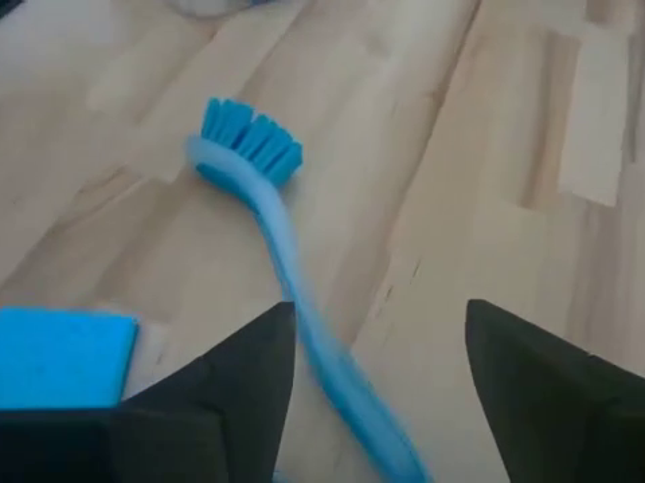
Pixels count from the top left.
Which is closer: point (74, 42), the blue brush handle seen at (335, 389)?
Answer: The blue brush handle seen at (335, 389).
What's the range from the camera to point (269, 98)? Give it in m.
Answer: 0.315 m.
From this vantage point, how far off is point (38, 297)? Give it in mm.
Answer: 236 mm.
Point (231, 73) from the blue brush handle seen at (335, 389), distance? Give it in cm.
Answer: 24.2 cm.
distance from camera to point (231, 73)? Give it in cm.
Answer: 32.6 cm.
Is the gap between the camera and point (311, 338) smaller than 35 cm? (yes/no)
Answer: Yes.
